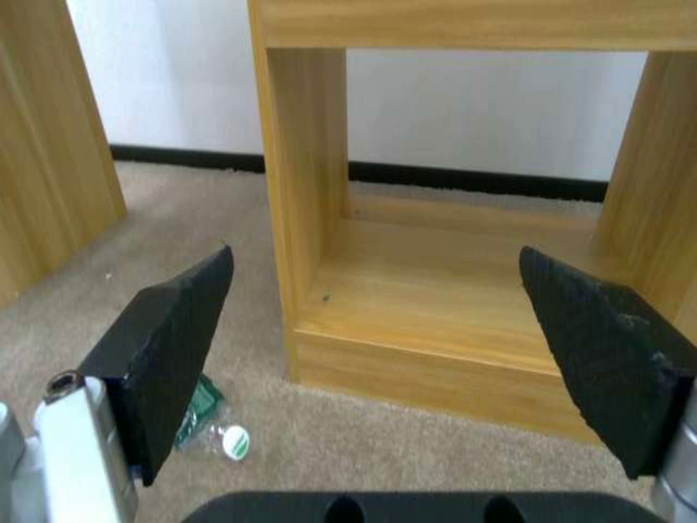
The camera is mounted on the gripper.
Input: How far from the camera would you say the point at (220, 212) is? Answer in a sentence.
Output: It's about 1.138 m away.
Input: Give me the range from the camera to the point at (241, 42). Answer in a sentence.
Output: The camera is 1.118 m from the point at (241, 42).
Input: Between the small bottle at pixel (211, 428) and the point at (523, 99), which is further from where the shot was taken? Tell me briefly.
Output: The point at (523, 99), I'd say.
